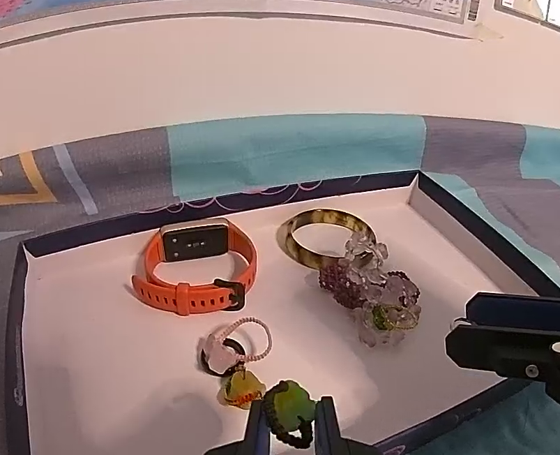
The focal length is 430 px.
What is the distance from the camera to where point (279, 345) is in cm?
21.4

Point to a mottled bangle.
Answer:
(327, 241)

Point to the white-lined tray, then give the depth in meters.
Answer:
(90, 384), 0.184 meters

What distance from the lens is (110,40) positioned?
0.972 ft

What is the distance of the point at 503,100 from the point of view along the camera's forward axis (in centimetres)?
46.0

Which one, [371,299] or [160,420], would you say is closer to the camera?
[160,420]

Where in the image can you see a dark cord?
[290,408]

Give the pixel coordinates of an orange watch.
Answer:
(198, 272)

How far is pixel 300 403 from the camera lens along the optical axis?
121 millimetres

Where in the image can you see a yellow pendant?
(242, 390)

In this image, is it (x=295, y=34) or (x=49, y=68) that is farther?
(x=295, y=34)

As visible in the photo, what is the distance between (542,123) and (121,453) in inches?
23.78

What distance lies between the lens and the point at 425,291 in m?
0.259

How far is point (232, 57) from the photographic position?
341mm

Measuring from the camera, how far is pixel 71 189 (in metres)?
0.324

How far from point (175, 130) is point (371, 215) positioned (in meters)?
0.172

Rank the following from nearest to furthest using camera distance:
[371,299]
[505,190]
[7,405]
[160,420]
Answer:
[7,405] → [160,420] → [371,299] → [505,190]

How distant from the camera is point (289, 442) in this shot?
0.116 meters

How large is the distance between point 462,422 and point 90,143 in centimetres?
32.4

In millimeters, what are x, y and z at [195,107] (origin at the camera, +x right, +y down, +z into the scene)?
(-71, -103, 351)

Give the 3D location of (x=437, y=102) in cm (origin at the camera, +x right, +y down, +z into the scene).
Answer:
(16.8, -14.0, 43.2)

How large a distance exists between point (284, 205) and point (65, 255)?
151 mm
